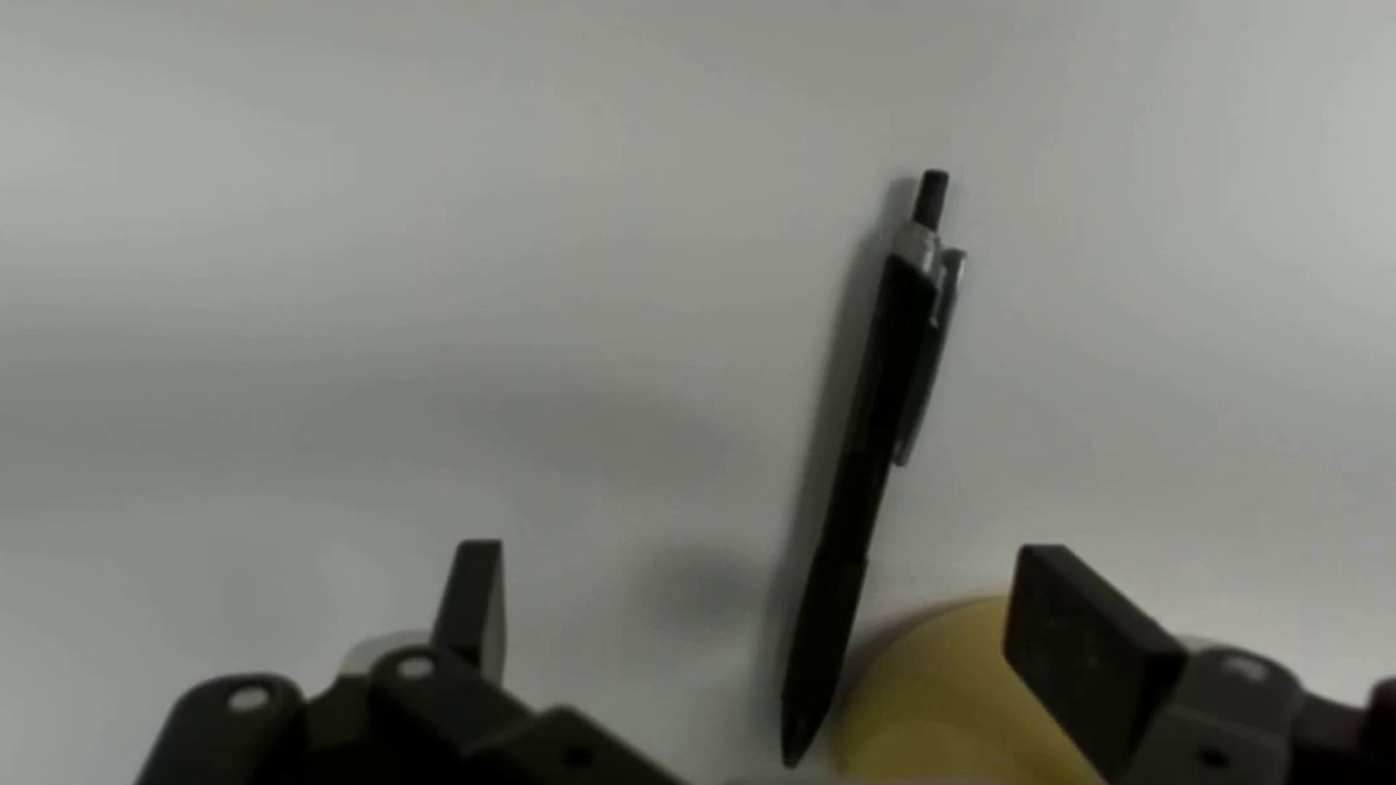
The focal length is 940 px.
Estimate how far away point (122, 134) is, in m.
0.192
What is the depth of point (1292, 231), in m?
0.189
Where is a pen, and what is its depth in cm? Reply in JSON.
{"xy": [921, 278], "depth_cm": 19.2}
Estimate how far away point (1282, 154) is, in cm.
18.3
